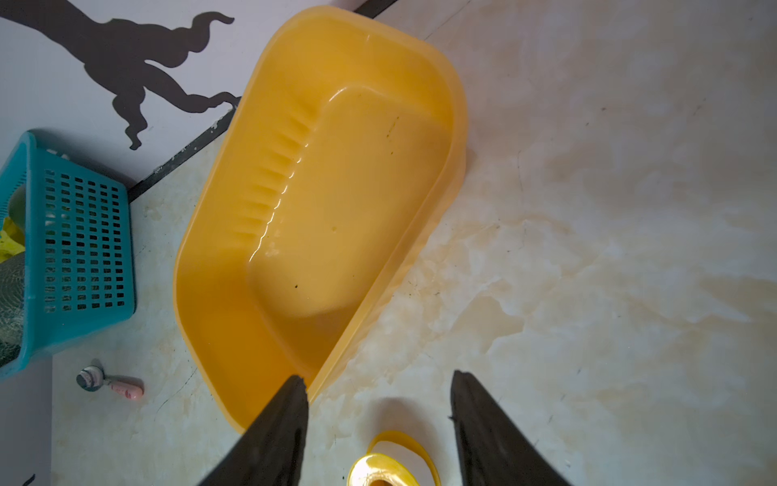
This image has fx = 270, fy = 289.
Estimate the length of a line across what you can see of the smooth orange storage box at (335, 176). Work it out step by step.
Actual size ≈ 24.4 cm
Opposite edges: (230, 421), (399, 31)
Size in pixels = √((399 − 230)² + (421 − 31)²) = 425 px
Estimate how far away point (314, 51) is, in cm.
19.2
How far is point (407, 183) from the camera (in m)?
0.205
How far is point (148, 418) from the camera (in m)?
0.353
